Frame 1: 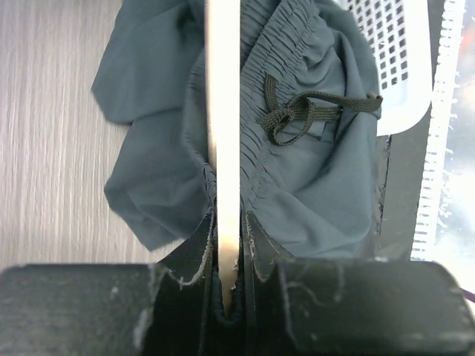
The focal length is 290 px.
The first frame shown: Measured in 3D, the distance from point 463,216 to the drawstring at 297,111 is 281 millimetres.
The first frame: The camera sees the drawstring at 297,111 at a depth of 231 millimetres.
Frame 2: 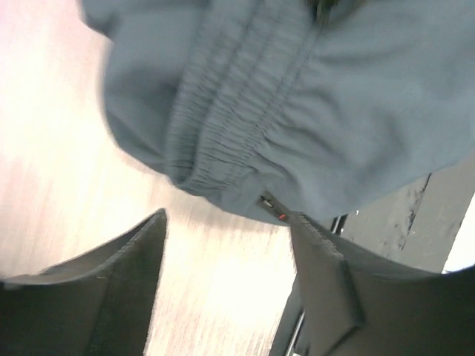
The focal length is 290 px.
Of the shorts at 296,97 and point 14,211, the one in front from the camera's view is the shorts at 296,97.
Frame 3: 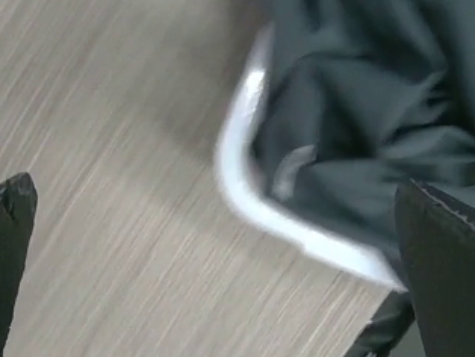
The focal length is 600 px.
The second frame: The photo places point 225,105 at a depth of 177 millimetres.
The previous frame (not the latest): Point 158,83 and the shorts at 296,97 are 96 millimetres apart.
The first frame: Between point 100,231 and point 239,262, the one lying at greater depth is point 100,231.
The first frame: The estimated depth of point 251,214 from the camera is 140 millimetres.
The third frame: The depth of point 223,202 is 413 millimetres.
